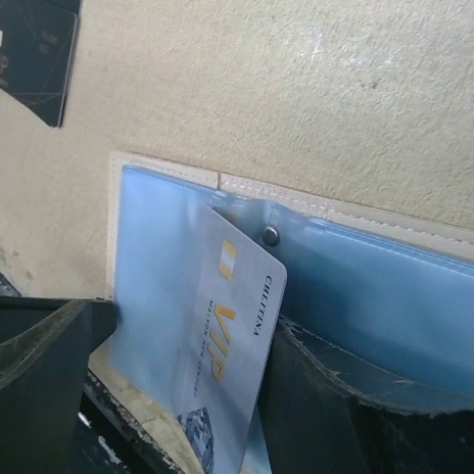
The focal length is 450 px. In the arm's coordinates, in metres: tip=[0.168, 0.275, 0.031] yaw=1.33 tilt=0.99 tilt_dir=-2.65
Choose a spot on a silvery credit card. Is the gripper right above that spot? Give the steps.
Silvery credit card: pixel (223, 351)
Spot straight below the gripper: (191, 305)
Offset right in the picture ≈ 0.020 m
Offset up in the picture ≈ -0.009 m
Picture right, in the arm's axes = (cos(yaw), sin(yaw)) = (cos(1.33), sin(1.33)) = (0.238, 0.971)
Picture up, in the arm's axes = (-sin(yaw), cos(yaw)) = (-0.971, 0.238)
Move = offset right × picture right + offset up × picture up = 0.020 × (0.238, 0.971) + (-0.009) × (-0.971, 0.238) = (0.013, 0.017) m
Goal = tip + move = (0.168, 0.275) + (0.013, 0.017) = (0.181, 0.292) m
Length of the move = √(0.013² + 0.017²) = 0.021 m
Lined up (within 0.02 m)? 0.021 ≥ 0.02, so no
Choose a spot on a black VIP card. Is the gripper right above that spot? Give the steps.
Black VIP card: pixel (33, 25)
Spot straight below the gripper: (191, 305)
Offset right in the picture ≈ -0.116 m
Offset up in the picture ≈ 0.121 m
Picture right, in the arm's axes = (cos(yaw), sin(yaw)) = (cos(1.33), sin(1.33)) = (0.238, 0.971)
Picture up, in the arm's axes = (-sin(yaw), cos(yaw)) = (-0.971, 0.238)
Move = offset right × picture right + offset up × picture up = -0.116 × (0.238, 0.971) + 0.121 × (-0.971, 0.238) = (-0.145, -0.084) m
Goal = tip + move = (0.168, 0.275) + (-0.145, -0.084) = (0.023, 0.191) m
Length of the move = √((-0.145)² + (-0.084)²) = 0.168 m
Lined up (within 0.02 m)? 0.168 ≥ 0.02, so no
